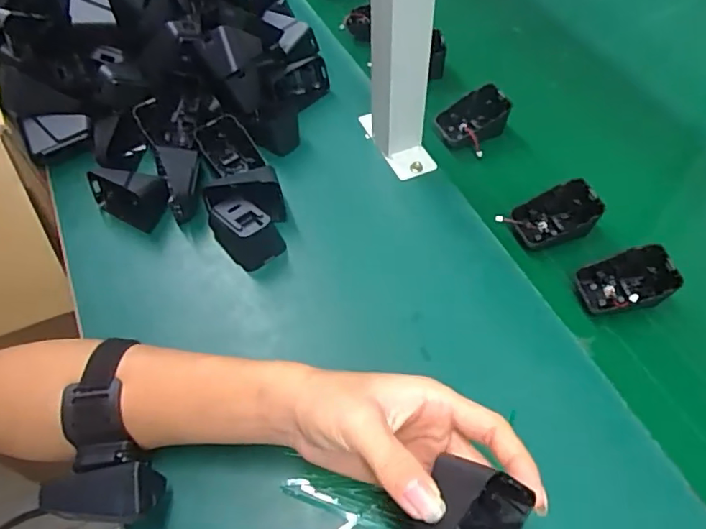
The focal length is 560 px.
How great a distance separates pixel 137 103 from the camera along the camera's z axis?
539mm

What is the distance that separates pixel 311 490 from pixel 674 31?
705 mm

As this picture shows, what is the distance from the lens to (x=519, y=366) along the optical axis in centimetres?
42.8

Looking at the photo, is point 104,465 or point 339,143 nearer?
point 104,465

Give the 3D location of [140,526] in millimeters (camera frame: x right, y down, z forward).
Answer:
(-139, 171, 366)

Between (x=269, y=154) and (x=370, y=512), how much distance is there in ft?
1.124

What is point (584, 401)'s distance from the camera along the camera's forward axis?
0.411 metres

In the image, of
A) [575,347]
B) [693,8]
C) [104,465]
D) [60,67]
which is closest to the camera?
[104,465]

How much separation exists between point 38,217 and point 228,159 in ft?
0.618

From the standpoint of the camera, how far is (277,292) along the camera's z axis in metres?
0.476

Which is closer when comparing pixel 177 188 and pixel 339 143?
pixel 177 188

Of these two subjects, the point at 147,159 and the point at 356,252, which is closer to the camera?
the point at 356,252

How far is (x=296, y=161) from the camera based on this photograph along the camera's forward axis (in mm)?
563

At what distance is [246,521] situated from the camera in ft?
1.213

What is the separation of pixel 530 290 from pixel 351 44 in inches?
14.93

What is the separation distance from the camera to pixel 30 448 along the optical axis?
1.234 feet

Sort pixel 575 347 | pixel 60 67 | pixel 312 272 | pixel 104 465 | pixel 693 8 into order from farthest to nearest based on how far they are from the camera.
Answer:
pixel 693 8 > pixel 60 67 > pixel 312 272 > pixel 575 347 > pixel 104 465

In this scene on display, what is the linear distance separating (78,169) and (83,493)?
315 mm

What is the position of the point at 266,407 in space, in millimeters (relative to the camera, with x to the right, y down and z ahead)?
(-52, 87, 339)

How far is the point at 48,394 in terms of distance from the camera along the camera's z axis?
0.374m

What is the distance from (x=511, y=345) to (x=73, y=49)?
1.595 ft

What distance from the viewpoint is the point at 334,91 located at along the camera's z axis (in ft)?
2.041

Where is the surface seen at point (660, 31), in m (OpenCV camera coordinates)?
(0.386, -0.292, 0.704)
